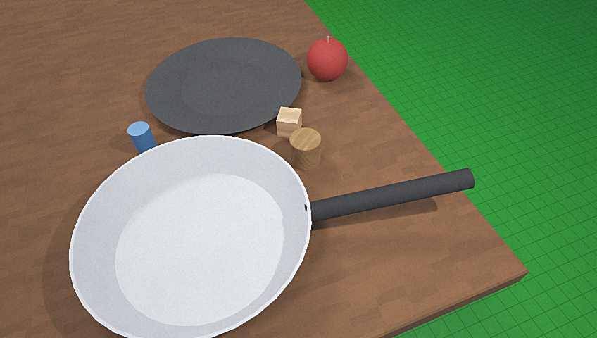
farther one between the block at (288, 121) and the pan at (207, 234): the block
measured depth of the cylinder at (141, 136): 47.4 cm
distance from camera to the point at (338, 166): 48.5 cm
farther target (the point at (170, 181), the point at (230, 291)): the point at (170, 181)
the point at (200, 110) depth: 55.3 cm
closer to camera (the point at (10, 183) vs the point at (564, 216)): the point at (10, 183)
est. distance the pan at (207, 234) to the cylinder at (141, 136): 15.7 cm
